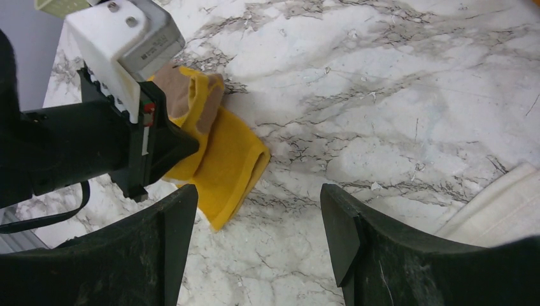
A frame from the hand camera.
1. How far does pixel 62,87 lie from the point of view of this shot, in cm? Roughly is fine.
58 cm
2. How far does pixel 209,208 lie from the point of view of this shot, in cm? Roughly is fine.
35 cm
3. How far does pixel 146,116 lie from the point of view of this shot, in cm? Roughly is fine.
19 cm
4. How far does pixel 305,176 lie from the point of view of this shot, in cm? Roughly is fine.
30 cm
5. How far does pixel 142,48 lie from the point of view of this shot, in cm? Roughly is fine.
16 cm
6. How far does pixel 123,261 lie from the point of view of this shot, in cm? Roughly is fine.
7 cm
